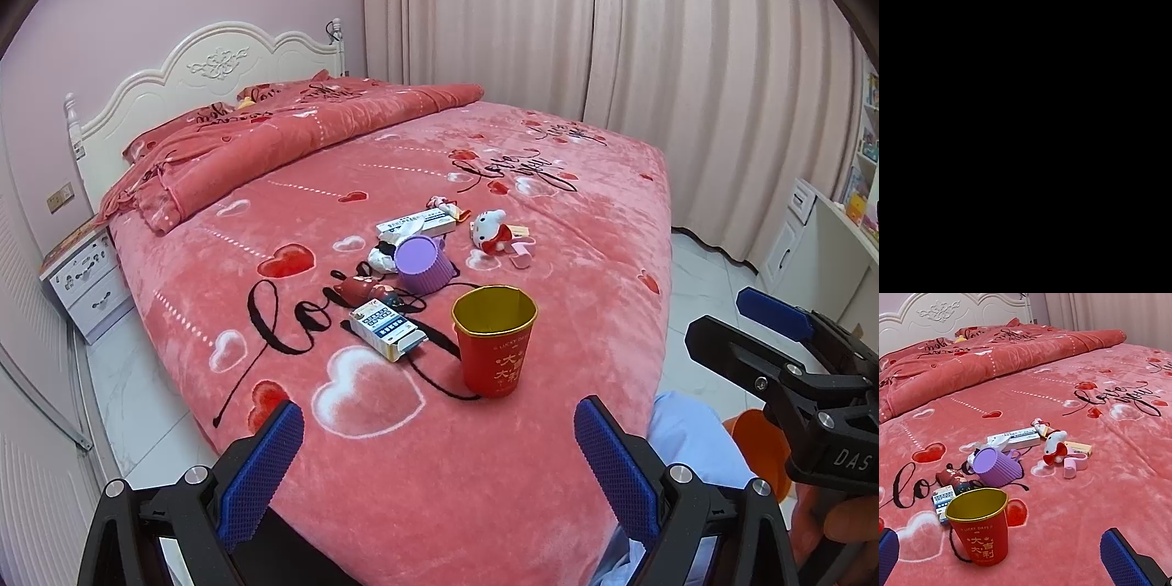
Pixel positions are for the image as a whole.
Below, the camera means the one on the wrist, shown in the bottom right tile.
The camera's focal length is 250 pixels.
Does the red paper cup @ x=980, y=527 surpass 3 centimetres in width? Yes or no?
yes
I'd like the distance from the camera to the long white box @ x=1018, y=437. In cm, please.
It's roughly 52.8 centimetres from the lens.
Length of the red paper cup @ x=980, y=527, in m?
Probably 0.095 metres.
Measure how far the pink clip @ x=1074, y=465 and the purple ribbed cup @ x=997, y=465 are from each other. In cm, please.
Looks like 12.9 centimetres.
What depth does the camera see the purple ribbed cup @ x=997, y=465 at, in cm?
Maybe 41.6 centimetres.
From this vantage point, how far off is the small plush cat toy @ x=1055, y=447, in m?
0.438 metres or so.
